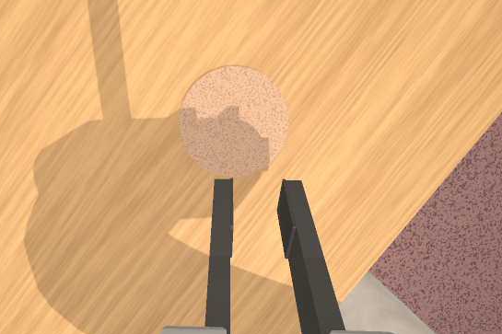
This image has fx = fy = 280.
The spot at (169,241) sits 135 mm from the gripper's fingertips.
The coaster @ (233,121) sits 101 mm from the gripper's fingertips.
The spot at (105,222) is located 153 mm from the end effector's fingertips.
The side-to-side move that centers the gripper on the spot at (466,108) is 199 mm right.
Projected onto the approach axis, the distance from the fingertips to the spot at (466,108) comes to 134 mm.
